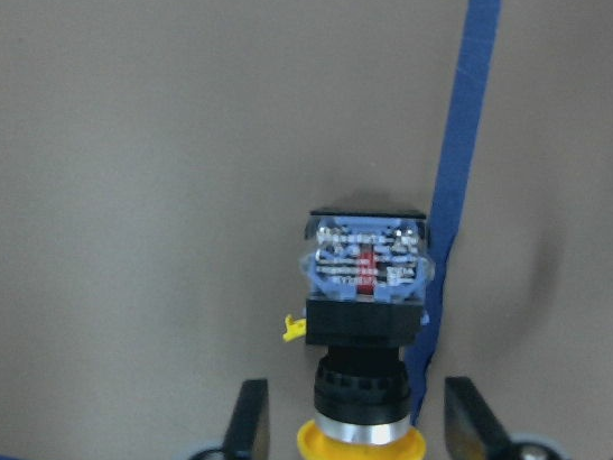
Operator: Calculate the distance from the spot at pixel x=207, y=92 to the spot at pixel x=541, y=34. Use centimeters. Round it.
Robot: 11 centimeters.
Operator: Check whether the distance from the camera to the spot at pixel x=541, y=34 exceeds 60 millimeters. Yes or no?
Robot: Yes.
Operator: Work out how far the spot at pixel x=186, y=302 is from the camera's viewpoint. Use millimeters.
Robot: 182 millimeters.
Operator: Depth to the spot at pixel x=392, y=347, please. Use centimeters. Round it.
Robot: 14 centimeters.
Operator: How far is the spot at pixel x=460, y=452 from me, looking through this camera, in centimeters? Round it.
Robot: 14 centimeters.
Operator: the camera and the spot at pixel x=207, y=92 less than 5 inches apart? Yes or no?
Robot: No.
